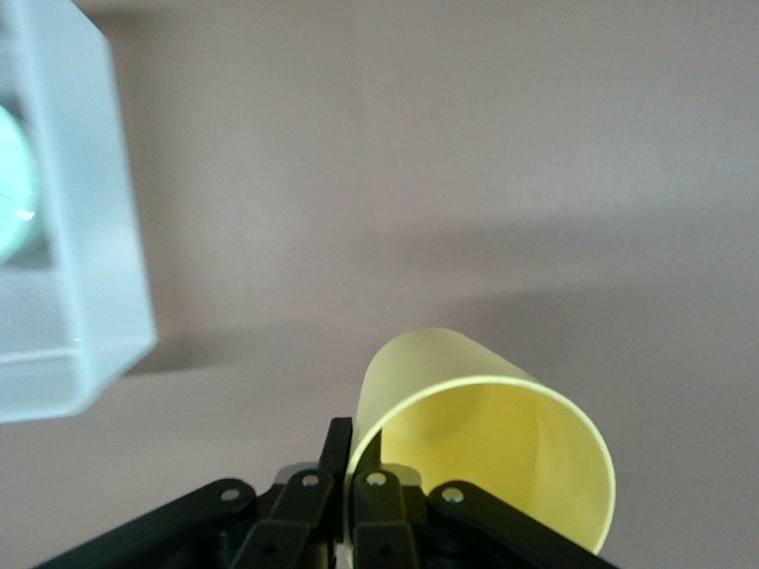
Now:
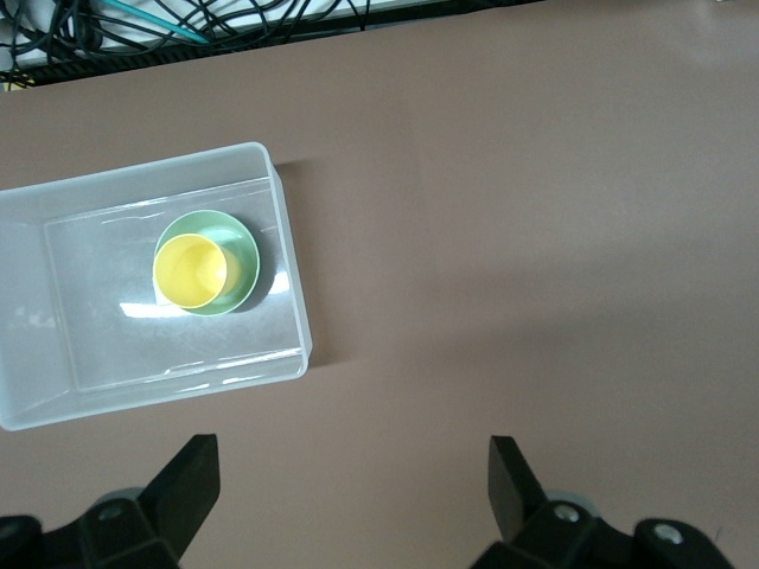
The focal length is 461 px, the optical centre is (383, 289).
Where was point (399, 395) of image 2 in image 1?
[291, 426]
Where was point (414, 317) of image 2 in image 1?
[327, 302]
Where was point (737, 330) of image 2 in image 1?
out of view
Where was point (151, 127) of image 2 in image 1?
out of view
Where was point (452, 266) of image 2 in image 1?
[398, 223]
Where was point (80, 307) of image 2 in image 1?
out of view
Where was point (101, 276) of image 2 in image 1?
out of view
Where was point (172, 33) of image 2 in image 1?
out of view
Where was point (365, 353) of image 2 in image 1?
[241, 355]
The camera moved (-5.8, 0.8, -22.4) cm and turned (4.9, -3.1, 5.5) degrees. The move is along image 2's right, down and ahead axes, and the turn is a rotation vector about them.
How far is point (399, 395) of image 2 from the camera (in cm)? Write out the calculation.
In image 1: (291, 426)
Lens distortion: small
Corrected for the turn = (291, 426) rotated by (-4.9, 3.1, -5.5) degrees = (330, 476)
Disparity in y = 476 - 395 = 81 px
Pixels from centre = 476 - 289 = 187 px
Depth = (focal length * move down - pixels from centre * move ahead) / disparity = (461 * 0.8 - 187 * (-22.4)) / 81 = (368.8 - (-4188.8)) / 81 = 4557.6 / 81 = 56.3 cm
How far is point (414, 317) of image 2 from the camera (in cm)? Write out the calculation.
In image 1: (327, 302)
Lens distortion: small
Corrected for the turn = (327, 302) rotated by (-4.9, 3.1, -5.5) degrees = (355, 346)
Disparity in x = 355 - 414 = -59 px
Pixels from centre = 355 - 383 = -28 px
Depth = (focal length * move right - pixels from centre * move ahead) / disparity = (461 * (-5.8) - (-28) * (-22.4)) / (-59) = (-2673.8 - 627.2) / (-59) = -3301 / (-59) = 55.9 cm
